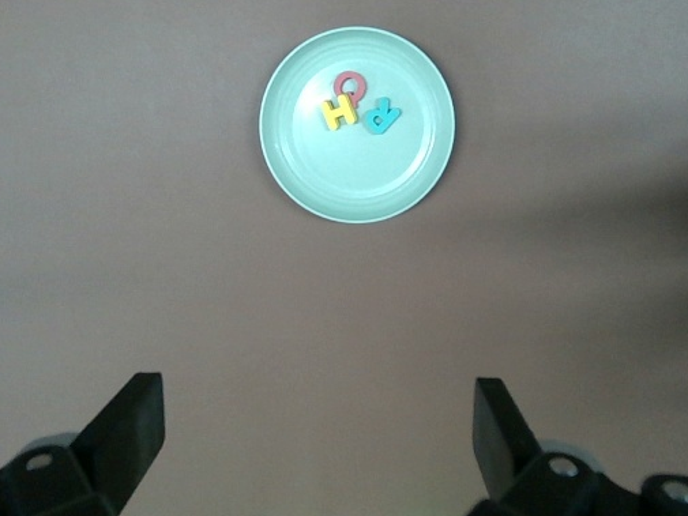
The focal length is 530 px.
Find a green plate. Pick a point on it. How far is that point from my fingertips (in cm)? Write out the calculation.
Where the fingertips would meet: at (319, 404), depth: about 16.4 cm
Green plate: at (363, 184), depth: about 56.8 cm
Ahead = object depth - fingertip depth = 56.8 - 16.4 = 40.4 cm
Right of the fingertips: about 2.1 cm
Down from the fingertips: about -8.4 cm
Straight-line distance = sqrt(ahead^2 + right^2 + down^2) = sqrt(40.4^2 + 2.1^2 + (-8.4)^2) = 41.3 cm
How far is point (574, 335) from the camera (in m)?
0.599
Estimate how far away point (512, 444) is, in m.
0.115
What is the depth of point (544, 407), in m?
0.618
